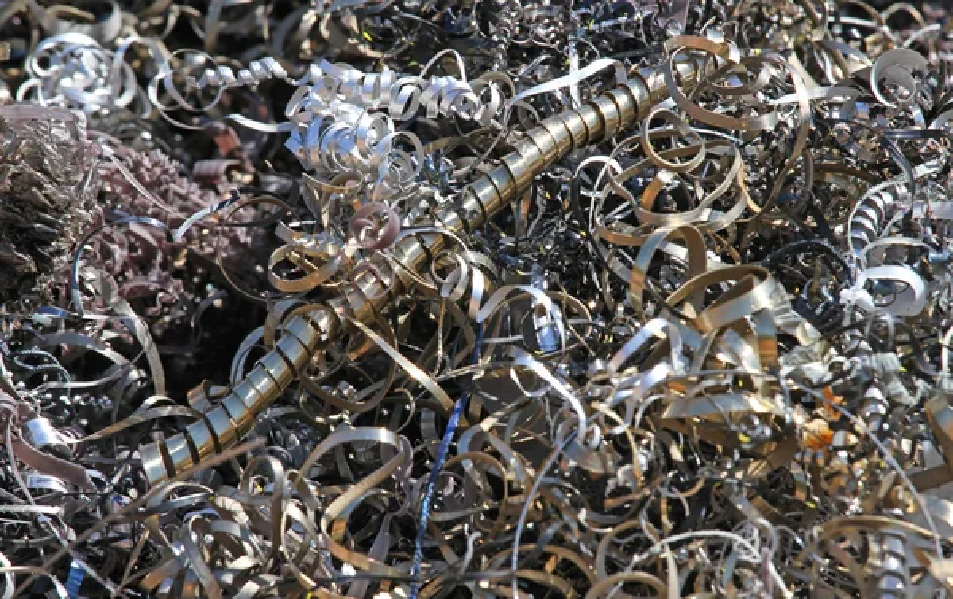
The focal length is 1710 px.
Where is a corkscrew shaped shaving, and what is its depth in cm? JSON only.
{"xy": [412, 255], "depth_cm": 60.3}
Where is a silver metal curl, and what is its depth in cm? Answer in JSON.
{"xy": [242, 77], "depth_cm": 67.3}
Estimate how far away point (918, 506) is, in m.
0.533
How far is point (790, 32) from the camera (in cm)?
75.2
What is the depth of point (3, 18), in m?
0.779
